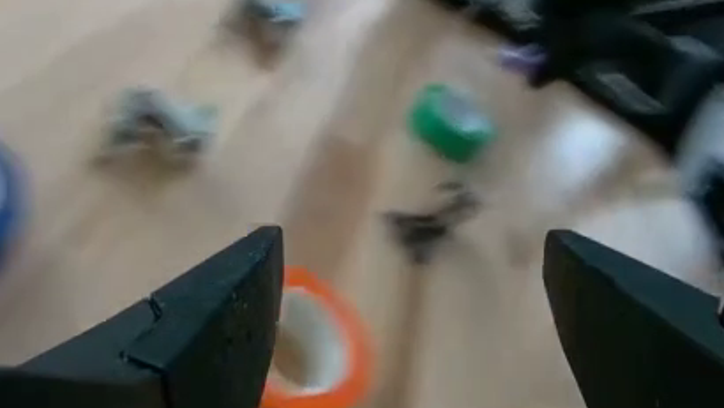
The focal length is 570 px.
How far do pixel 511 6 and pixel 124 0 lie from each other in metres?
0.513

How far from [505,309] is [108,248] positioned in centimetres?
22.3

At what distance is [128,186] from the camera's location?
0.252 metres

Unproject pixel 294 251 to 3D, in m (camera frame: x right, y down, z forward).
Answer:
(-0.033, 0.023, 0.281)

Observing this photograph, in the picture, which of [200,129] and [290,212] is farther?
[290,212]

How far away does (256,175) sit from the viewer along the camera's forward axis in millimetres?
303

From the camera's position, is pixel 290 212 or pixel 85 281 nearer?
pixel 85 281

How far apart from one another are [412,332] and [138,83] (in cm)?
19.2

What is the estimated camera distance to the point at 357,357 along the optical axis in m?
0.226

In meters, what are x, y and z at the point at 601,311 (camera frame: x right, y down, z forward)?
(0.036, 0.016, 0.087)

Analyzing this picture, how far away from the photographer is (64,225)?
0.731 feet

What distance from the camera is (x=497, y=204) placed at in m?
0.422

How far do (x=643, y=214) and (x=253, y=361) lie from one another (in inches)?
22.17

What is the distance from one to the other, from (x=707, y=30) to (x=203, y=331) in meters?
0.785

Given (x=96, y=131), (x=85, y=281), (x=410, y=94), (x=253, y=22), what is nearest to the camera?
(x=85, y=281)

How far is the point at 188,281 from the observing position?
0.266ft

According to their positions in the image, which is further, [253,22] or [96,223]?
[253,22]

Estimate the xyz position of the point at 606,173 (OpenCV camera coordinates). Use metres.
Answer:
(0.254, -0.031, 0.590)

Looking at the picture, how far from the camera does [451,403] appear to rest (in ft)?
0.890

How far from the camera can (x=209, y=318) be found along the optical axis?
2.78 inches

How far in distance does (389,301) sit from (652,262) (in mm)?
319

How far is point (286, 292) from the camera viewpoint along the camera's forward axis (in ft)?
0.765

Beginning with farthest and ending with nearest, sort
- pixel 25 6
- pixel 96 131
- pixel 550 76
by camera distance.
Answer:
1. pixel 550 76
2. pixel 25 6
3. pixel 96 131
